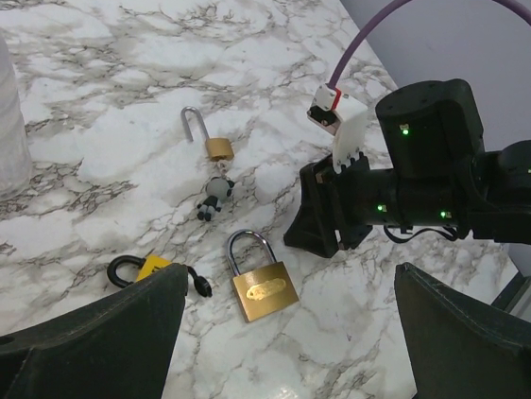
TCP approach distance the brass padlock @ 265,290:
0.123 m
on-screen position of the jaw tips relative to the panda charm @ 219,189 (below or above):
below
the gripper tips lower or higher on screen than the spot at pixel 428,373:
higher
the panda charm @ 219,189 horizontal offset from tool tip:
0.090 m to the left
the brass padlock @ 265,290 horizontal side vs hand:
left
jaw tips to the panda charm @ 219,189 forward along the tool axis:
0.219 m
